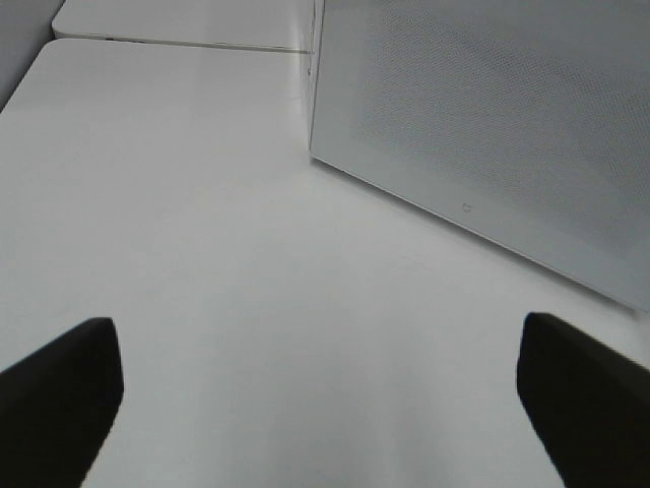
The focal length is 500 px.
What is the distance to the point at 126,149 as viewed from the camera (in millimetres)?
531

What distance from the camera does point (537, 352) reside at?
4.44 inches

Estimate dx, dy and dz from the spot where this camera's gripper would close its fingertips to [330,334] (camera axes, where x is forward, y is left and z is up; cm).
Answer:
(28.2, -0.6, -5.9)

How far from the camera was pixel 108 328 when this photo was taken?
4.53 inches

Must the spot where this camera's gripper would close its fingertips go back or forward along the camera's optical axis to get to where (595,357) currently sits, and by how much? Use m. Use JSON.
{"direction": "back", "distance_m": 0.026}

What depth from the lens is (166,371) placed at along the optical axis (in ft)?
1.225

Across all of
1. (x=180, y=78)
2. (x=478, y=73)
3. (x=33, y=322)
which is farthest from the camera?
(x=180, y=78)

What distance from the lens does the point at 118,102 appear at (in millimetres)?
583

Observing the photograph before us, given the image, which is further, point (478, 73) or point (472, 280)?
point (472, 280)

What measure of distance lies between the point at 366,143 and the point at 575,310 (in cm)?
23.2

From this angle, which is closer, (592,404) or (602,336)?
(592,404)

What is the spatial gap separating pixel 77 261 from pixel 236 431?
0.672 feet

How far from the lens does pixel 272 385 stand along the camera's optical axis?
1.219ft

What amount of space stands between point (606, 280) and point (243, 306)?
11.81 inches

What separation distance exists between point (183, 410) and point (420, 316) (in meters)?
0.198

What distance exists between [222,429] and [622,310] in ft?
1.131

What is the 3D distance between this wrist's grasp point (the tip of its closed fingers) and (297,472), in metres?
0.251

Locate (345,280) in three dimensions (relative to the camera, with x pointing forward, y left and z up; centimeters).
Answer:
(43.9, -2.0, -5.1)

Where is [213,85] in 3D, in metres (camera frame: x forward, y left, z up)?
(0.619, 0.135, 0.167)

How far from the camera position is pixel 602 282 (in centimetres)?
42.0

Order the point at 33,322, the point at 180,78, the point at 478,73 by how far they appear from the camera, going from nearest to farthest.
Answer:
the point at 478,73 < the point at 33,322 < the point at 180,78

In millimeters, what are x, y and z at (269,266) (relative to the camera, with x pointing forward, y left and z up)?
(443, 47, -40)

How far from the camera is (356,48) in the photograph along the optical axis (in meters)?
0.393

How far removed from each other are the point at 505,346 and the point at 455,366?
0.048 metres

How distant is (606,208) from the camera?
371 mm

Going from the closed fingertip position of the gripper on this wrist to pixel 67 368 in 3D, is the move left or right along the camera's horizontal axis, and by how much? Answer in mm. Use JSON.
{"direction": "left", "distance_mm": 49}
